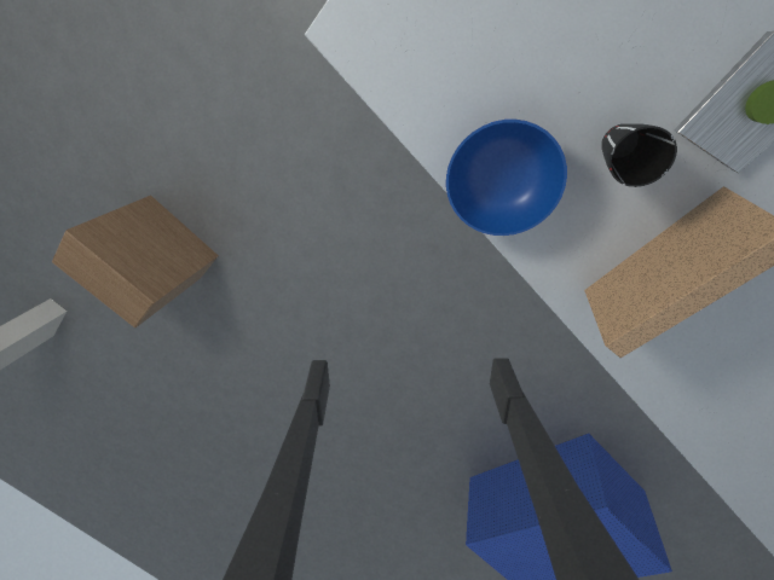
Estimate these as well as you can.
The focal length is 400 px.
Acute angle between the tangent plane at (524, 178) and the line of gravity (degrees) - 85 deg
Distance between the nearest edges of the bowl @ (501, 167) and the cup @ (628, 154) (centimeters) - 3.6 cm
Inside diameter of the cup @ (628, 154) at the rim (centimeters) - 5.2 cm
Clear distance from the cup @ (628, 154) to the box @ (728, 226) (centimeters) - 9.1 cm
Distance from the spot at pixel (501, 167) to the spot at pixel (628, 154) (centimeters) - 13.6 cm
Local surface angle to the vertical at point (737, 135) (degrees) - 90 deg
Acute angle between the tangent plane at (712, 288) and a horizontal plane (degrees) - 1 deg
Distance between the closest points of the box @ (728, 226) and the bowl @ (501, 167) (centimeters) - 12.9 cm
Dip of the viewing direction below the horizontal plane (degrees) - 57 deg
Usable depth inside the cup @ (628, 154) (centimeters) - 7.8 cm
